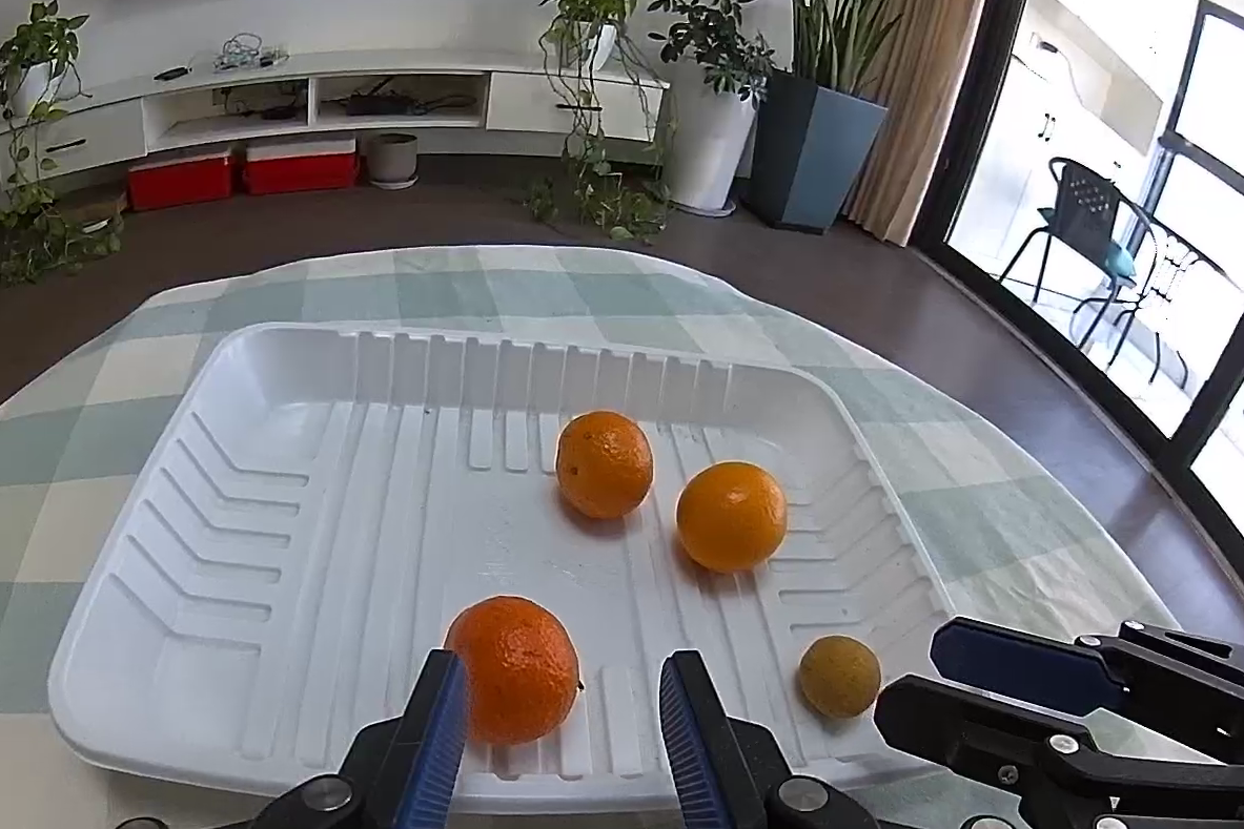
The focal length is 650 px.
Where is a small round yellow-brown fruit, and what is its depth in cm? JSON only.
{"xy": [836, 669], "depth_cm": 18.2}
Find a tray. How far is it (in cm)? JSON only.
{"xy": [333, 490], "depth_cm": 23.3}
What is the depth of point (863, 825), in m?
0.069
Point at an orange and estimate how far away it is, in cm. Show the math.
Position in the image: (515, 650)
Edge pixels: (496, 596), (534, 738)
Span in the image = √((534 - 496)² + (738 - 596)²) = 147 px
Physical span ≈ 3.7 cm
Distance from the camera = focal length × physical span / span in the image = 650 × 3.7 / 147 = 16.4 cm
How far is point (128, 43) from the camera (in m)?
1.255
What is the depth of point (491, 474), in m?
0.251
